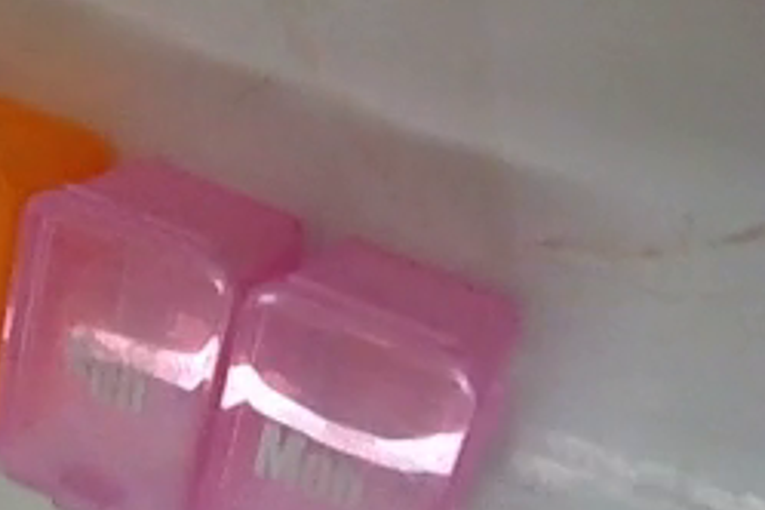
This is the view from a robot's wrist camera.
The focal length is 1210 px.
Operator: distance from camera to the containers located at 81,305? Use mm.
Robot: 139 mm
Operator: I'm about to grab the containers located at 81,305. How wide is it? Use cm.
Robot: 2.7 cm
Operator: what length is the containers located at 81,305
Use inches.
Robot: 1.7 in
